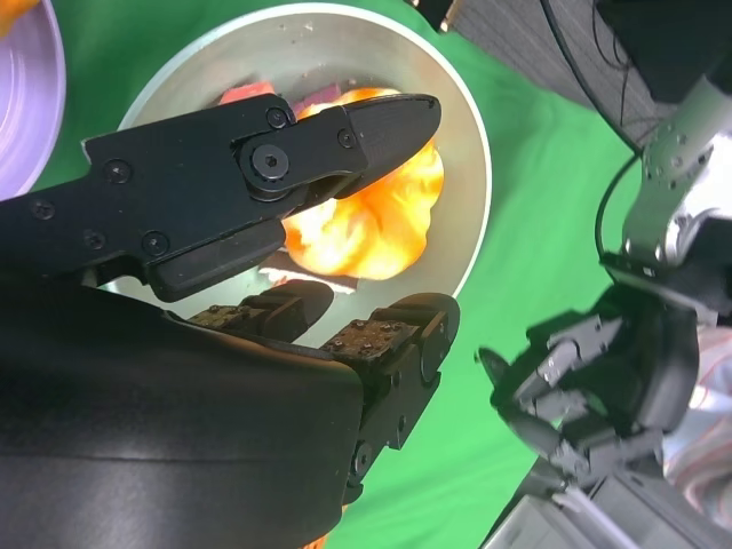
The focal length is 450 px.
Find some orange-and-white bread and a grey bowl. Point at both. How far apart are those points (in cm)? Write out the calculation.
Orange-and-white bread: pixel (367, 222), depth ≈ 24.1 cm
Grey bowl: pixel (463, 125), depth ≈ 22.9 cm
Difference across the image ≈ 7.0 cm
Depth difference = 24.1 - 22.9 = 1.2 cm
Straight-line distance = √(difference across the image² + depth difference²) = √(7.0² + 1.2²) = 7.1 cm
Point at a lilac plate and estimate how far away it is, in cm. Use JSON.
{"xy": [29, 90], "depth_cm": 20.8}
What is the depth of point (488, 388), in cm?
49.9
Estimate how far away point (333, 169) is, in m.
0.086
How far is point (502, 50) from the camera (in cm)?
130.8
